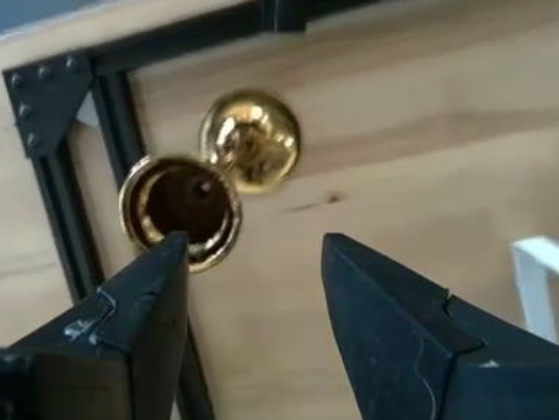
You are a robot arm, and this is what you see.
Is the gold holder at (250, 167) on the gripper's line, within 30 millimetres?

No

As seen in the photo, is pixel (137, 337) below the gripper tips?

Yes.

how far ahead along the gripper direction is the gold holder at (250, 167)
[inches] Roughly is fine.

8 inches more.

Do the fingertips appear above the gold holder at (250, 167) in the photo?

No.

